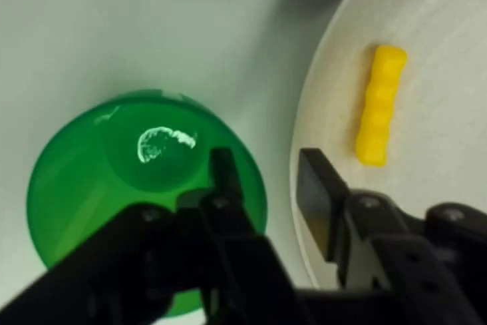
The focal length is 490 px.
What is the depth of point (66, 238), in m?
0.198
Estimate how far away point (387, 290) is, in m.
0.093
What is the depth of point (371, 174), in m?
0.230
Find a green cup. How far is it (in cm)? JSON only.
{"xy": [126, 158], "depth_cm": 19.5}
